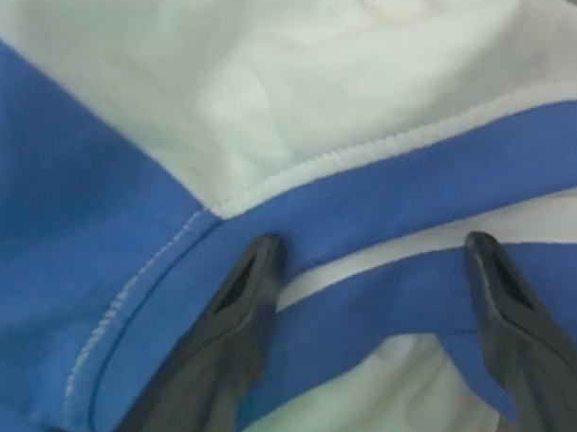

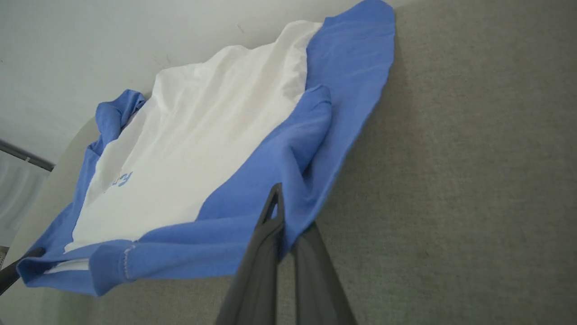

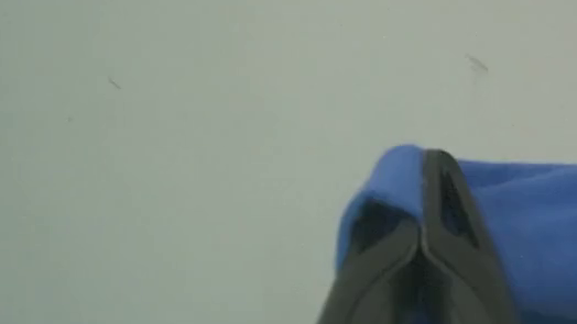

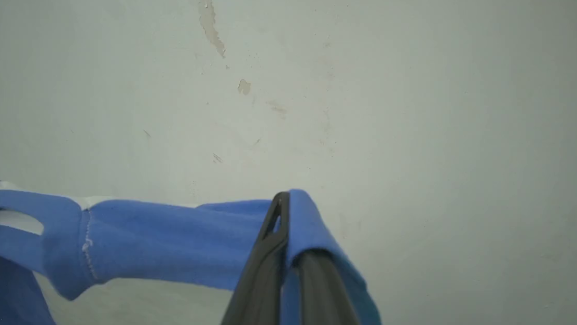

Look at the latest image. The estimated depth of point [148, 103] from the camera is 36.2 centimetres.
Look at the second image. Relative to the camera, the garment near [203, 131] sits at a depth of 28.6 centimetres.
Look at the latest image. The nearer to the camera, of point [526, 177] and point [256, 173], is point [526, 177].
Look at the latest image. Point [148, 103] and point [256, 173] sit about 18.9 centimetres from each other.
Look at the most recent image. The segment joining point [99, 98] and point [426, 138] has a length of 47.1 centimetres.
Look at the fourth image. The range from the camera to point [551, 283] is 22.8 centimetres.
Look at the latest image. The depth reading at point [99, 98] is 40.7 centimetres.
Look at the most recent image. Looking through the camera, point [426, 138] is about 23.8 centimetres away.
